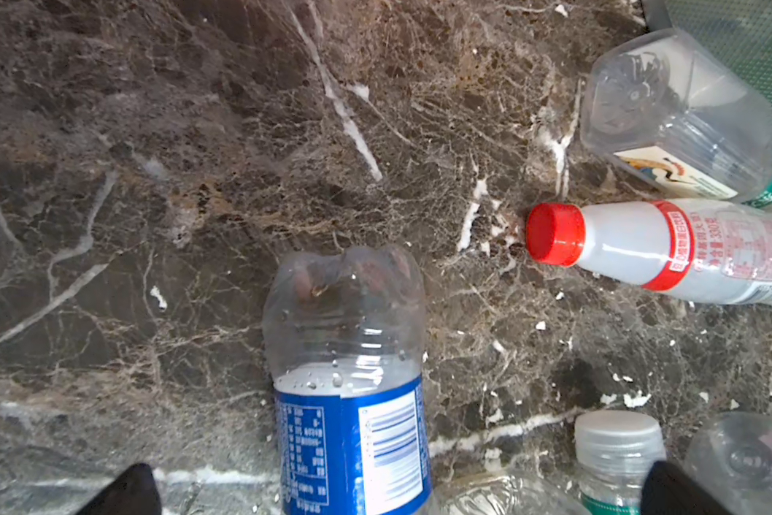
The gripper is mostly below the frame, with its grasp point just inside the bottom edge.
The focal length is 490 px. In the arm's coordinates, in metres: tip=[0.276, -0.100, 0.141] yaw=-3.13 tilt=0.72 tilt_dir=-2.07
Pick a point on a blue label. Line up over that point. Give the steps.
Blue label: pixel (354, 454)
Where the gripper would land: (295, 401)
Error right in the image ≈ 0.019 m
Error up in the image ≈ -0.015 m
Image right, in the arm's axes = (cos(yaw), sin(yaw)) = (cos(-3.13), sin(-3.13)) = (-1.000, -0.012)
Image up, in the arm's axes = (-sin(yaw), cos(yaw)) = (0.012, -1.000)
Move = error right * image right + error up * image up = 0.019 * (-1.000, -0.012) + (-0.015) * (0.012, -1.000) = (-0.019, 0.015) m
New position = tip + move = (0.276, -0.100) + (-0.019, 0.015) = (0.257, -0.085) m
Distance to move = sqrt((-0.019)^2 + 0.015^2) = 0.024 m
Already lined up (within 0.02 m)? 0.024 >= 0.02, so no
